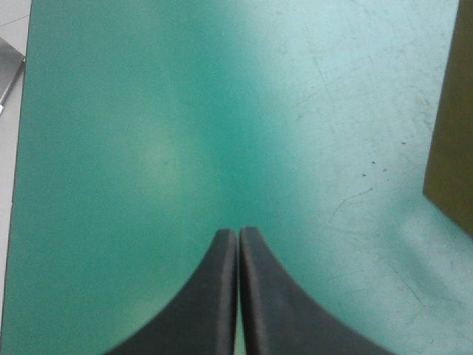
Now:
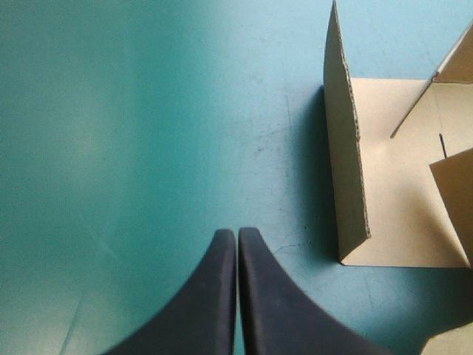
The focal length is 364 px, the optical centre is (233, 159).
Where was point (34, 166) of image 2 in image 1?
[114, 184]
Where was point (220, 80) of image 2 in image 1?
[248, 63]
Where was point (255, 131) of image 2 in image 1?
[292, 100]
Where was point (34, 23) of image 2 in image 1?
[82, 66]
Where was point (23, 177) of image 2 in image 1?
[108, 195]
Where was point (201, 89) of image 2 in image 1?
[233, 77]
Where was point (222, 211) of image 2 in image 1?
[280, 181]
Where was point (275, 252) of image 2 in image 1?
[338, 205]
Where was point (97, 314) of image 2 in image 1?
hidden
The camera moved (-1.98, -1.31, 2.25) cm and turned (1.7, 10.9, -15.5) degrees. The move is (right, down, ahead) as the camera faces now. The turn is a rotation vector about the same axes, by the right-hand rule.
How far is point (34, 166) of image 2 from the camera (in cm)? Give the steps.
In image 1: (114, 184)
Lens distortion: small
Without the rotation = (114, 184) rotated by (-1.7, -10.9, 15.5) degrees = (28, 152)
Disparity in y = 152 - 166 = -14 px
Pixels from centre = 152 - 159 = -7 px
Depth = (focal length * move down - pixels from centre * move ahead) / disparity = (364 * (-1.31) - (-7) * 2.25) / (-14) = (-476.84 - (-15.75)) / (-14) = -461.09 / (-14) = 32.9 cm
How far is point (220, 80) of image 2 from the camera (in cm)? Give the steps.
In image 1: (248, 63)
Lens distortion: small
Without the rotation = (248, 63) rotated by (-1.7, -10.9, 15.5) degrees = (203, 72)
Disparity in x = 203 - 220 = -17 px
Pixels from centre = 203 - 233 = -30 px
Depth = (focal length * move right - pixels from centre * move ahead) / disparity = (364 * (-1.98) - (-30) * 2.25) / (-17) = (-720.72 - (-67.5)) / (-17) = -653.22 / (-17) = 38.4 cm
